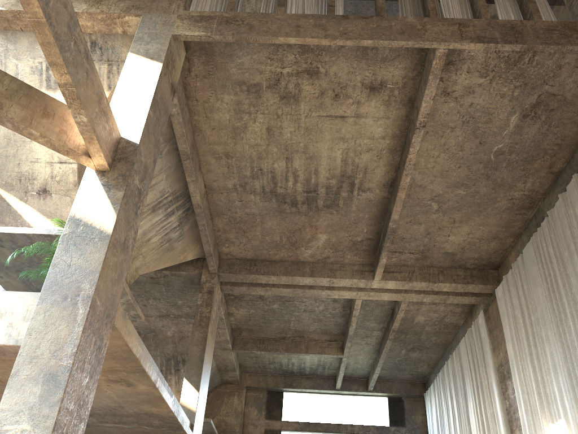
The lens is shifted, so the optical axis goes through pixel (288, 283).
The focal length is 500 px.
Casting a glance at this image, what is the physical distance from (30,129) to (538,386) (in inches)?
441

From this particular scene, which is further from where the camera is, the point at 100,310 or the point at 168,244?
the point at 168,244

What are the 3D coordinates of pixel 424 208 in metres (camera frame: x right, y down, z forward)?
(3.37, -1.87, 12.35)

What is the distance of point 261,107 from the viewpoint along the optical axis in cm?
1000

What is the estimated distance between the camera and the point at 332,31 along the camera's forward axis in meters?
8.20

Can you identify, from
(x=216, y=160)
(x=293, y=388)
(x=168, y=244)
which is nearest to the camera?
(x=216, y=160)

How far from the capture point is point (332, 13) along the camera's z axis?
27.8ft

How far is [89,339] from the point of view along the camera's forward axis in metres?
5.48

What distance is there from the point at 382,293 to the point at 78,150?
1035cm

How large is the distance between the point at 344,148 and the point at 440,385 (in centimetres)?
1177

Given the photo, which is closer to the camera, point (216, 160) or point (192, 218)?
point (216, 160)

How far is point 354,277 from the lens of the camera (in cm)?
1433

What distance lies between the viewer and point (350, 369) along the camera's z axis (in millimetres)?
21442

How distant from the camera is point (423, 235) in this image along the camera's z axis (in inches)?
523

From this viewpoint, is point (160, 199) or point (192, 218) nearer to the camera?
point (160, 199)

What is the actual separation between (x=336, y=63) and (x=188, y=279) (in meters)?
7.89

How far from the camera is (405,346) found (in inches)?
753

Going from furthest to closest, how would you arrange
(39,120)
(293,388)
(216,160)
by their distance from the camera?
1. (293,388)
2. (216,160)
3. (39,120)

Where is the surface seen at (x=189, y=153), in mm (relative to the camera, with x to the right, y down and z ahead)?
(-2102, -2743, 10467)

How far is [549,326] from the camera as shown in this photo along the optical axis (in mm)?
10953

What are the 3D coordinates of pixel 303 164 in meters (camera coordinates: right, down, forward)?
(0.34, -2.72, 11.29)

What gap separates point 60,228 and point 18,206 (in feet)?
2.85

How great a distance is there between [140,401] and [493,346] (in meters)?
10.3
